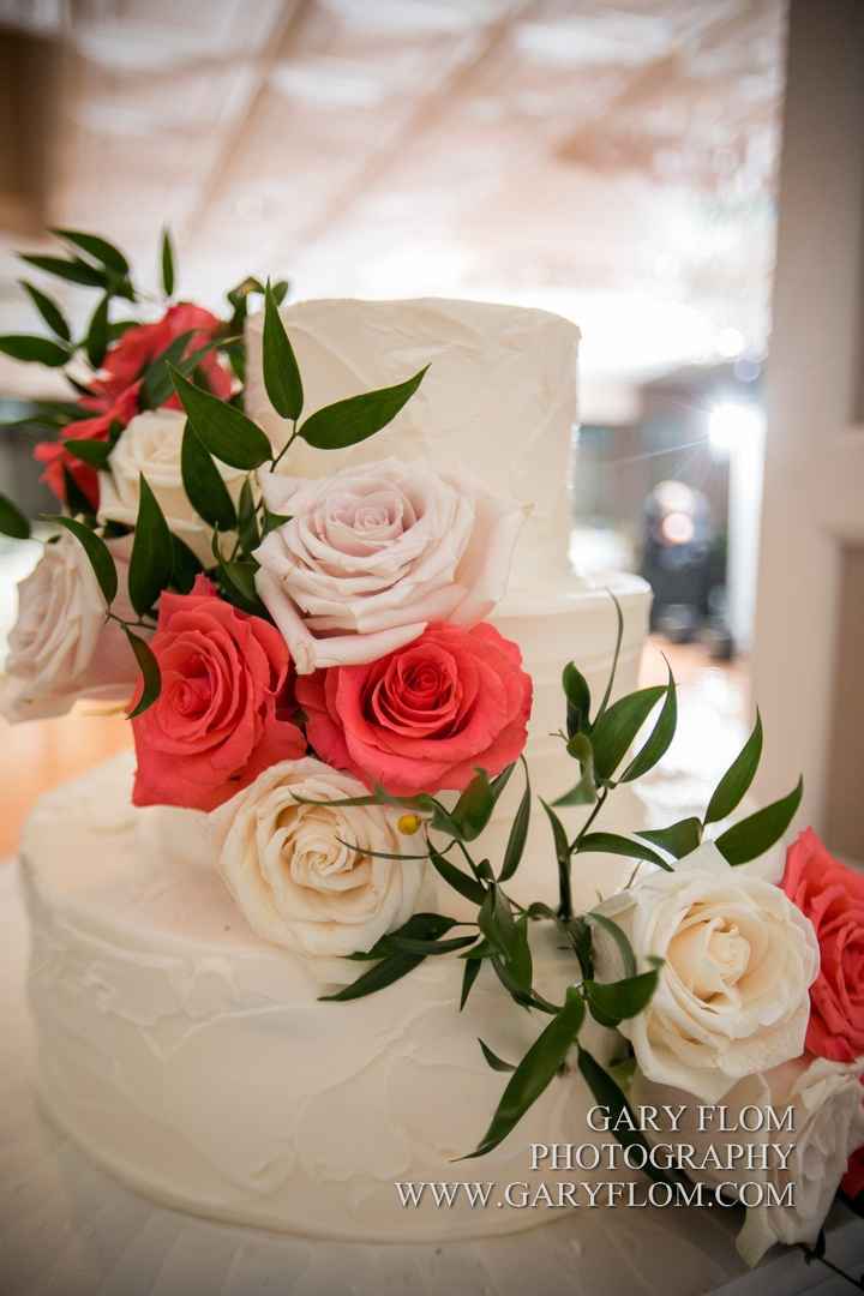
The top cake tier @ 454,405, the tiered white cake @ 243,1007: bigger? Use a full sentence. By real-world size, the winner out of the top cake tier @ 454,405 and the tiered white cake @ 243,1007 is the tiered white cake.
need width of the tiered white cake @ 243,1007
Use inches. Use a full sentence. The real width of the tiered white cake @ 243,1007 is roughly 9.5 in.
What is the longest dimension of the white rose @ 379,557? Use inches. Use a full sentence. The physical length of the white rose @ 379,557 comes to roughly 3.9 in.
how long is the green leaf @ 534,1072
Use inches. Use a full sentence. At its longest, the green leaf @ 534,1072 measures roughly 2.6 in.
